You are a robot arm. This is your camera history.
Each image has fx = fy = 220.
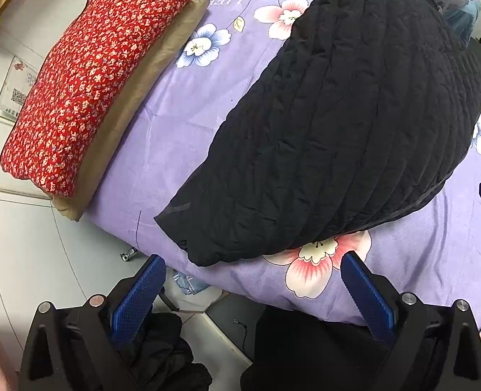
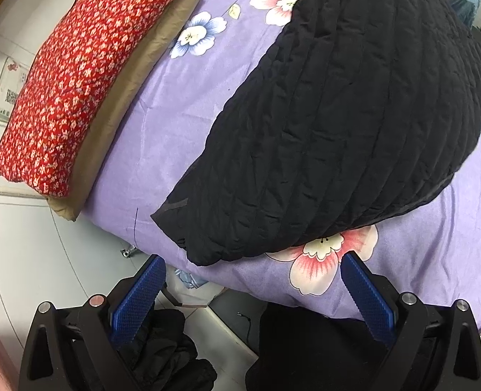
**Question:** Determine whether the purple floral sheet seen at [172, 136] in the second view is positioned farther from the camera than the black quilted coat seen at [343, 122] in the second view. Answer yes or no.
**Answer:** yes

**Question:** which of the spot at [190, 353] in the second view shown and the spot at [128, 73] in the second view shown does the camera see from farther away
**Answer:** the spot at [190, 353] in the second view shown

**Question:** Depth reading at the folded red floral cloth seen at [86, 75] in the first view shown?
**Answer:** approximately 23.7 centimetres

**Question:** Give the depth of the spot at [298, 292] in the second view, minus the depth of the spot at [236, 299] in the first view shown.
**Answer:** -62.2 centimetres

